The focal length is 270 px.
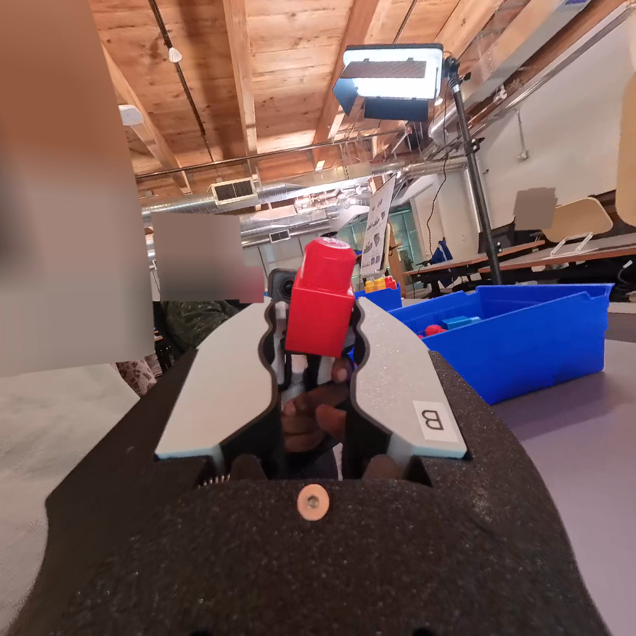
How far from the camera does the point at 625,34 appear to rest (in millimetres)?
3107

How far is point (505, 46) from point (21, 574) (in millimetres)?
4487

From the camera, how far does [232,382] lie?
8.0 centimetres

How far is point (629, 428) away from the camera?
8.90 inches

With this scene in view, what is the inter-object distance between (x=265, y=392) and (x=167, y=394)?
28mm

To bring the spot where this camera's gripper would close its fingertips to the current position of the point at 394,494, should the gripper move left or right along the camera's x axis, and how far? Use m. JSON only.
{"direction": "right", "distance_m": 0.017}

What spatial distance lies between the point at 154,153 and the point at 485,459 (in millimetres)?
4612

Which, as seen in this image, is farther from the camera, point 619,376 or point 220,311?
point 220,311

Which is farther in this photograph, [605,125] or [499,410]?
[605,125]

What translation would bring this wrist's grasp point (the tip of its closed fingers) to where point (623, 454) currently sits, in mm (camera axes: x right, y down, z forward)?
(236, 113, 60)

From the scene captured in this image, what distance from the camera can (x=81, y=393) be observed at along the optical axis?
21.6 centimetres

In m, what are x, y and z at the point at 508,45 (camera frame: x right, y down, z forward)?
(1.964, -2.798, 2.744)

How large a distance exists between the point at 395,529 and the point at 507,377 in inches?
12.65

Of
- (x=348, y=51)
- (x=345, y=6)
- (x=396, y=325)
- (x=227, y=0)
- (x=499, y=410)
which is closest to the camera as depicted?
(x=396, y=325)

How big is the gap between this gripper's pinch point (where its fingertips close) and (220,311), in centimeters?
89.7

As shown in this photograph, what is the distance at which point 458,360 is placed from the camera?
28.5cm

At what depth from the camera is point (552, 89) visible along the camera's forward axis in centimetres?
389.1

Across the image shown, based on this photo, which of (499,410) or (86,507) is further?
(499,410)

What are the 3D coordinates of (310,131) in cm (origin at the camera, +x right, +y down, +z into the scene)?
(-12.8, -321.5, 458.8)

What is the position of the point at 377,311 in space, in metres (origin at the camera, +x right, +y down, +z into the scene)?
(0.026, -0.003, 0.114)

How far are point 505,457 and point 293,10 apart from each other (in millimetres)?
3874

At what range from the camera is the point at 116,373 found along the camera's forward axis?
0.864 feet

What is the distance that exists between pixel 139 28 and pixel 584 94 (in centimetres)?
531.5

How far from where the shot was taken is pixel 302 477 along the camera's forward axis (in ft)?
0.797

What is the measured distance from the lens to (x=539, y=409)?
279mm

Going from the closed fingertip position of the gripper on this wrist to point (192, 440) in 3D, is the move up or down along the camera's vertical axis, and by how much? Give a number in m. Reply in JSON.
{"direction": "down", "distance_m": 0.038}

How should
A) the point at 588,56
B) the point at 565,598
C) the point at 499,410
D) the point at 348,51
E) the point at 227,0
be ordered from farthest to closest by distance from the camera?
the point at 588,56, the point at 227,0, the point at 348,51, the point at 499,410, the point at 565,598
